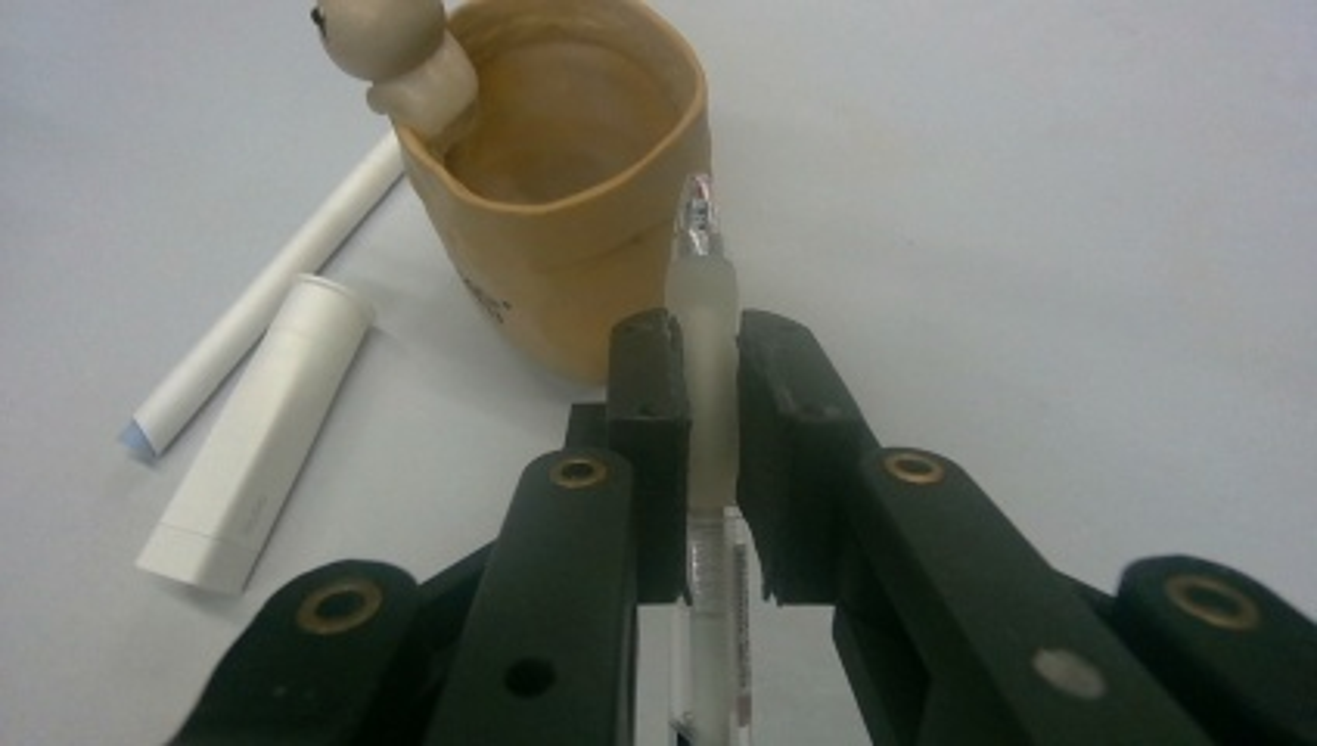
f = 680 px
the short white tube at (215, 520) max extent (millimetres) ... 87
the short white tube at (215, 520) camera depth (millimetres) ... 172
depth to the tan cup (millimetres) ... 178
